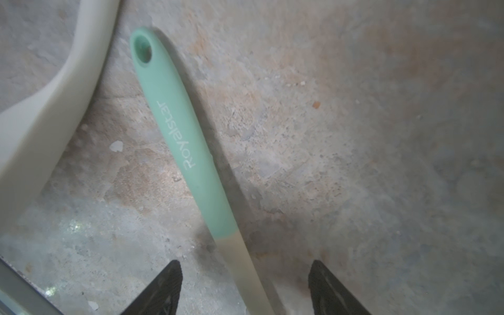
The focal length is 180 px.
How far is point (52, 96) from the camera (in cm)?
9.6
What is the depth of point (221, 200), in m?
0.09
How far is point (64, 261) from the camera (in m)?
0.13
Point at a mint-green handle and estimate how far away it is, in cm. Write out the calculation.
Pixel: (165, 93)
Edge pixels: (165, 140), (199, 125)
Span in pixels = sqrt((199 - 165)^2 + (140 - 125)^2) = 37 px
Real span: about 1.9 cm
Distance = focal length * real span / span in pixels = 180 * 1.9 / 37 = 9.2 cm
